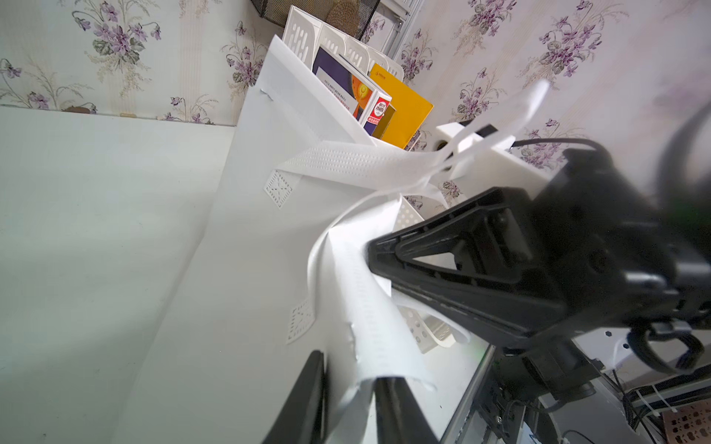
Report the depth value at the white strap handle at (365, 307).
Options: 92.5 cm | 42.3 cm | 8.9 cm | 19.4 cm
8.9 cm
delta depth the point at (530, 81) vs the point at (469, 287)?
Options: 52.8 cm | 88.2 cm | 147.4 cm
52.8 cm
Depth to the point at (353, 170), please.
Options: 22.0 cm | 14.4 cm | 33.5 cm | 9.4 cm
14.4 cm
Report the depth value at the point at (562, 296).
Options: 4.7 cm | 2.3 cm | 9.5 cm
9.5 cm
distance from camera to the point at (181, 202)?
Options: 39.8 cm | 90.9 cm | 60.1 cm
39.8 cm
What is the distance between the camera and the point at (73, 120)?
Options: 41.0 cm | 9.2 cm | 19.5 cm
41.0 cm
